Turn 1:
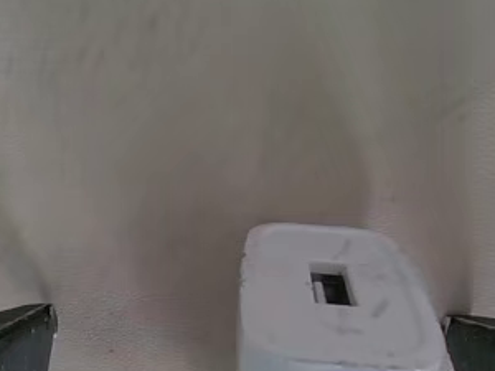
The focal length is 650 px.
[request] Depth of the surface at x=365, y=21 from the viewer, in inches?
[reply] 3.8 in
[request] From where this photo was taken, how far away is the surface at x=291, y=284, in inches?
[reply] 3.4 in
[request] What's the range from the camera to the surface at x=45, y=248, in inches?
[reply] 4.1 in
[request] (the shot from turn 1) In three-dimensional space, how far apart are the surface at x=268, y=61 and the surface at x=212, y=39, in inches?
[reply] 0.3 in
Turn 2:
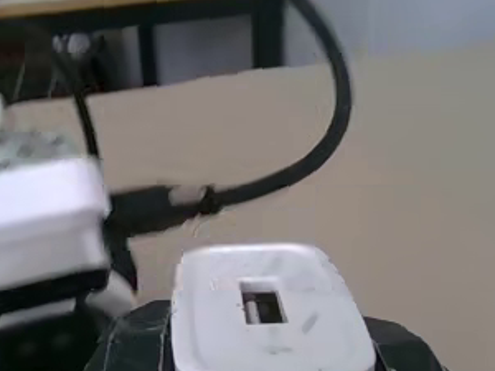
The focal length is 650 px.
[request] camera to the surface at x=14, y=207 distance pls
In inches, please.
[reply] 6.0 in
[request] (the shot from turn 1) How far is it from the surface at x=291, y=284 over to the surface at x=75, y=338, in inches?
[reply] 1.8 in
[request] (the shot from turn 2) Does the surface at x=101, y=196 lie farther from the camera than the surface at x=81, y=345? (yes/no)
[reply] no
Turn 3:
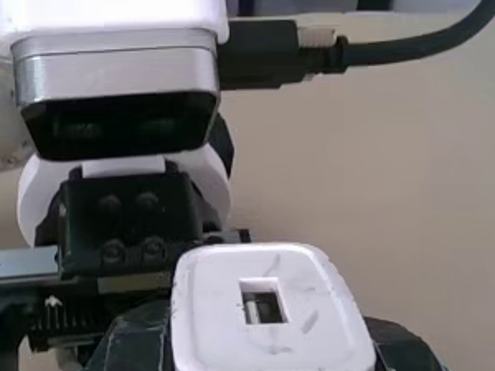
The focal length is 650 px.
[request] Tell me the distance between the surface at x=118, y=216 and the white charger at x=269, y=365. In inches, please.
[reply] 4.4 in
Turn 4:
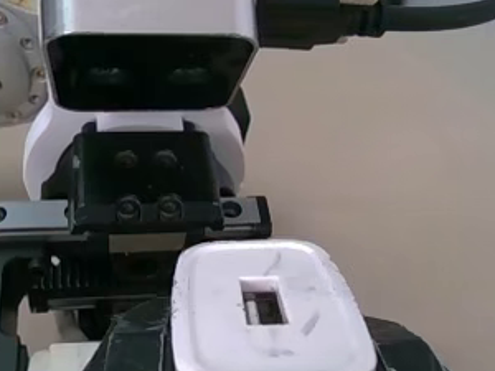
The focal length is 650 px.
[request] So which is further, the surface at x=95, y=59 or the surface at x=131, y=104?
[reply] the surface at x=131, y=104
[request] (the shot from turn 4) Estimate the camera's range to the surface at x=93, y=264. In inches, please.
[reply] 6.7 in
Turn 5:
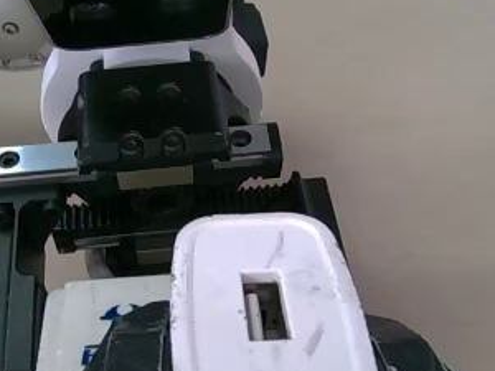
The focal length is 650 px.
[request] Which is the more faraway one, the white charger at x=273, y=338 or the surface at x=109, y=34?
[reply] the surface at x=109, y=34
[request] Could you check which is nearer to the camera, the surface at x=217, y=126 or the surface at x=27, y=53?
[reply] the surface at x=217, y=126
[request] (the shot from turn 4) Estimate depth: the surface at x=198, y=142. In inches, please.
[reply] 6.7 in
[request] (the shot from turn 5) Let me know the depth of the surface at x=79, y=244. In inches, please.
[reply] 7.0 in
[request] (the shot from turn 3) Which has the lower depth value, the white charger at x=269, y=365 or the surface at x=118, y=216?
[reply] the white charger at x=269, y=365
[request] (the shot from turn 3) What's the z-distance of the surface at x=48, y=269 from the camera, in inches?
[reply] 6.7 in
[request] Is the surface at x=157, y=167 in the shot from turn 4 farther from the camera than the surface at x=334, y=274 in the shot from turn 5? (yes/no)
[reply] yes
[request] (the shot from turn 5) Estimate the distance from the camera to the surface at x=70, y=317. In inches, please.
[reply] 5.7 in
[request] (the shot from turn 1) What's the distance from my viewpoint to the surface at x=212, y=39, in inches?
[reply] 3.8 in
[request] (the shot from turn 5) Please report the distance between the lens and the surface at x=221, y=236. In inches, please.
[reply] 3.6 in
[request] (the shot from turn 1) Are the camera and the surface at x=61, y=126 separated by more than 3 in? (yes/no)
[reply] yes
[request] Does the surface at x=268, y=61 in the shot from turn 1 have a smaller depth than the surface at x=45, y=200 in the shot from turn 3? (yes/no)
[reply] yes
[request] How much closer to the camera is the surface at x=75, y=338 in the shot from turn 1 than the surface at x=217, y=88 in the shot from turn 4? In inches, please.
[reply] 1.8 in
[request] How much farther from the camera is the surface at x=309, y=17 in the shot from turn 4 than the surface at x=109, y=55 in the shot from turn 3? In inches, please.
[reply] 0.9 in
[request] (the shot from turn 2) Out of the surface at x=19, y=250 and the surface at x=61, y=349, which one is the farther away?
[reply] the surface at x=61, y=349
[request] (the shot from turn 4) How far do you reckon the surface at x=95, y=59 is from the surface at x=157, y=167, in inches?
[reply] 1.5 in
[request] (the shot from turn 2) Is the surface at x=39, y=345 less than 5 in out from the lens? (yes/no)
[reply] no
